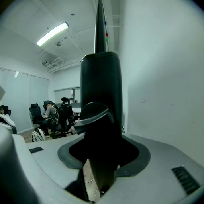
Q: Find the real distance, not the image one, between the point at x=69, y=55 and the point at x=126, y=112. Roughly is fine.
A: 13 ft
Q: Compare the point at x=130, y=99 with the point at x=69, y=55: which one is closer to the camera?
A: the point at x=130, y=99
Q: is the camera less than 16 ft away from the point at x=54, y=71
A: yes
